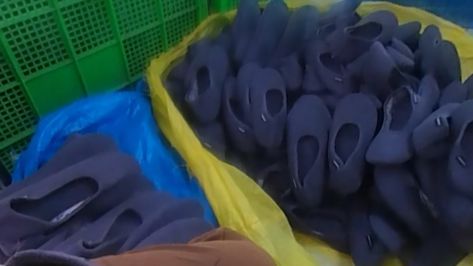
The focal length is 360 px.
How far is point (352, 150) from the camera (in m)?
0.852
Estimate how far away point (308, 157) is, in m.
0.898
